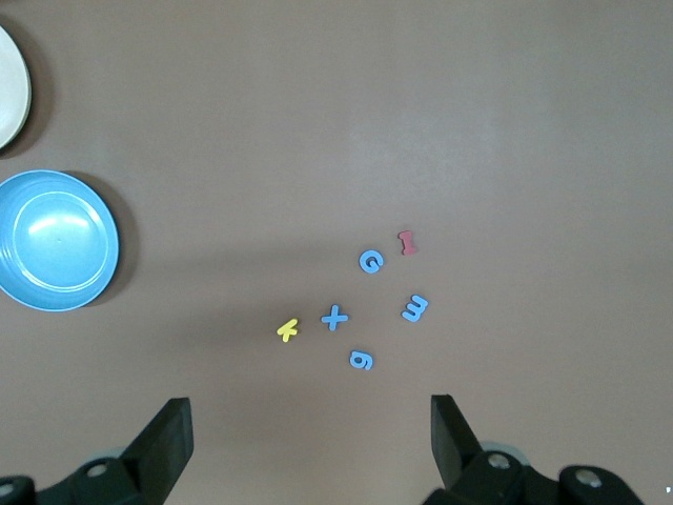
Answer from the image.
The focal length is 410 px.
Is the camera more than 30 cm away from the spot at pixel (x=548, y=278)?

yes

How much distance separates the camera from the spot at pixel (x=20, y=76), in cm? Roughly is fine.

about 54 cm

i need the depth for the spot at pixel (x=398, y=133)
In cm, please. Roughly is fine.

about 55 cm

Depth of the spot at pixel (x=591, y=435) from the viewer, in cm? Roughly is fine.

about 60 cm

In this picture, how far from the camera is the spot at pixel (x=213, y=318), in cm? Roughly is fine.

about 60 cm

How far from the camera would you say the spot at pixel (x=138, y=213) is, in cm? Roughly is fine.

about 58 cm

